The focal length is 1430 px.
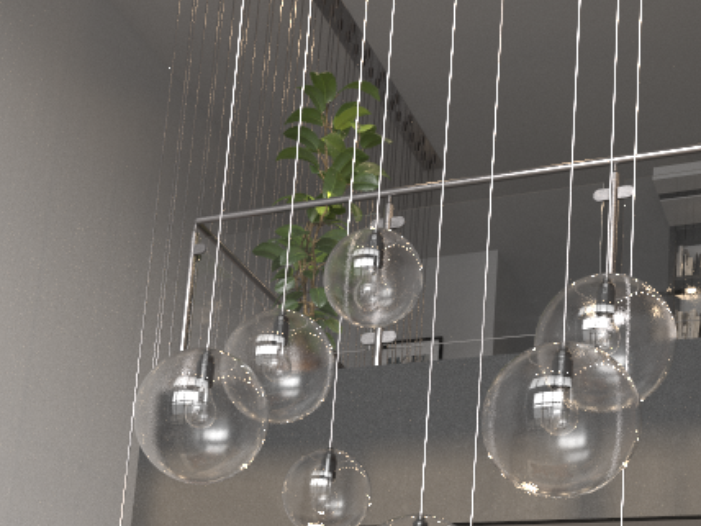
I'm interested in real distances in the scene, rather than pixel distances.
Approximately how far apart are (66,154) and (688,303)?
3641 millimetres

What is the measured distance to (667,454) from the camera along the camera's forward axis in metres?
4.74

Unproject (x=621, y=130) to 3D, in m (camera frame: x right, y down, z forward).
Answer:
(1.58, -0.73, 9.05)

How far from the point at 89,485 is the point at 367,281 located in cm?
521

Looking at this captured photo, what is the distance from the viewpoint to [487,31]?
8.24 meters

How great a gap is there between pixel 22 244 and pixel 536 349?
16.9 ft

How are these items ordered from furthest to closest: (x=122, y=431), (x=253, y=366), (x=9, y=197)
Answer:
(x=122, y=431) > (x=9, y=197) > (x=253, y=366)

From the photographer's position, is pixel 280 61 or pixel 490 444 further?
pixel 280 61

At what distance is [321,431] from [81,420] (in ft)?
8.04

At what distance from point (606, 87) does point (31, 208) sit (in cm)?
340

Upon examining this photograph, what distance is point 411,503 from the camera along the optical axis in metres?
4.98

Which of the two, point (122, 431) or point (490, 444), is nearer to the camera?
point (490, 444)

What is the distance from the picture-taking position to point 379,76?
8649 millimetres

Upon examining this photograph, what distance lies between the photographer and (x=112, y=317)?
7.74 metres

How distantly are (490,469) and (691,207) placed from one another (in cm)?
112

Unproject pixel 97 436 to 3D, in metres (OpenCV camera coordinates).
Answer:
(-1.32, 0.88, 7.45)

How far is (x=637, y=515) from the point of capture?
15.4 feet

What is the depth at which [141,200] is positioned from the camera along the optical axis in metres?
8.20

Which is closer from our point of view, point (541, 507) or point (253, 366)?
point (253, 366)

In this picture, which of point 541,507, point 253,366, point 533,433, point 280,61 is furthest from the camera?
point 280,61

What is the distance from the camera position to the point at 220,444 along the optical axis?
7.87 feet

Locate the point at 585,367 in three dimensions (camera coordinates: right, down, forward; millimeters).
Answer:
(343, 156, 2164)

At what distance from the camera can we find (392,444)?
5.11 m
